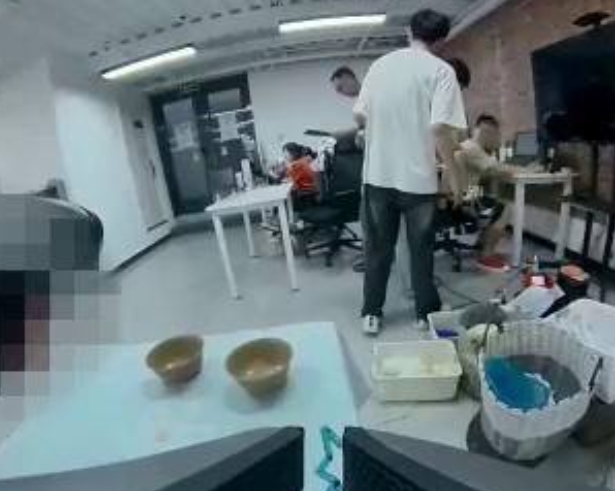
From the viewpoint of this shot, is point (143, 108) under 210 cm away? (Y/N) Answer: N
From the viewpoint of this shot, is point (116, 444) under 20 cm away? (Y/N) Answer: N
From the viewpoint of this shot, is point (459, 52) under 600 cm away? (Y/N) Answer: Y
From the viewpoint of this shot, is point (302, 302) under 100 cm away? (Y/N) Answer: N
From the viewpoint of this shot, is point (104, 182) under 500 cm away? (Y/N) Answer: Y
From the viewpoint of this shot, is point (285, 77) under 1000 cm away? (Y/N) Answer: Y
